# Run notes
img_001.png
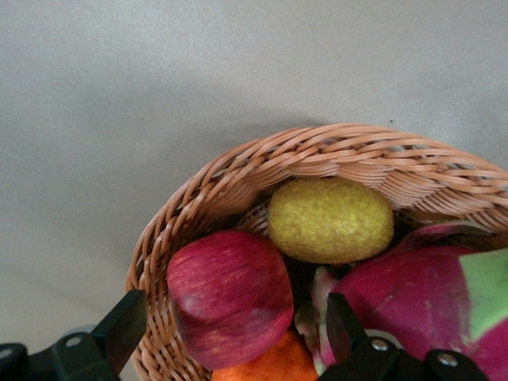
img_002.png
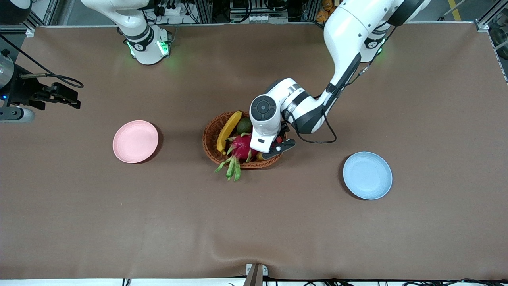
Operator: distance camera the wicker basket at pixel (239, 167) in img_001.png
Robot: 6.1 in
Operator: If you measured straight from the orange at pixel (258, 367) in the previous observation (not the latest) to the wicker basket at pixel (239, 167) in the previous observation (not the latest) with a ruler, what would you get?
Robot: 4.5 in
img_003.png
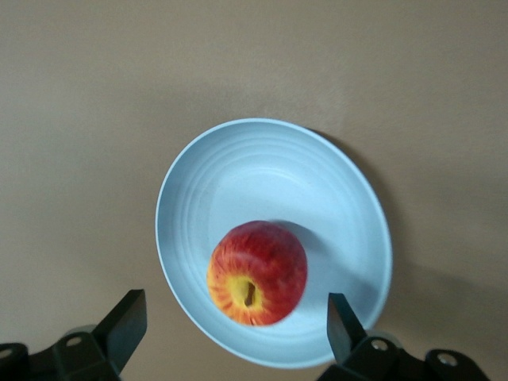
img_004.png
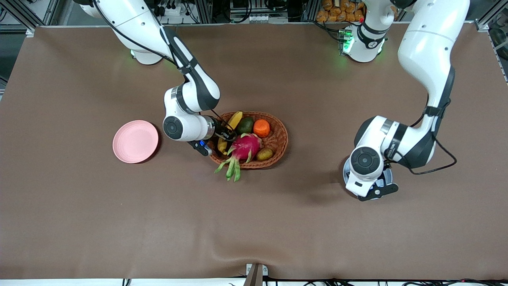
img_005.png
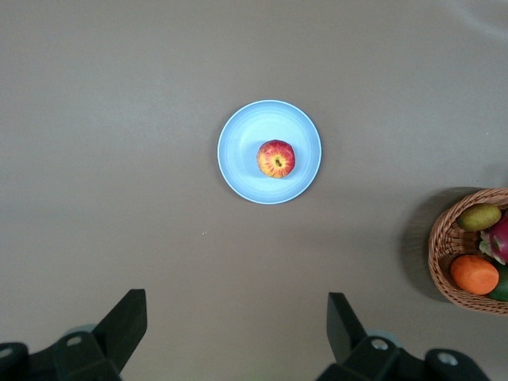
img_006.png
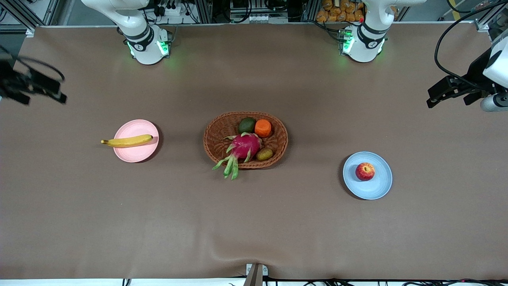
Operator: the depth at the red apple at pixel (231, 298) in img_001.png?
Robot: 5.7 in
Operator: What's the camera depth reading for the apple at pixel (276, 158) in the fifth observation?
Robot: 21.8 in
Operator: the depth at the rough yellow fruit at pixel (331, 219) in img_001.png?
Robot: 5.9 in
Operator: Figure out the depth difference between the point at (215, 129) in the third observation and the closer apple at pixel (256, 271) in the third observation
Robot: 1.8 in
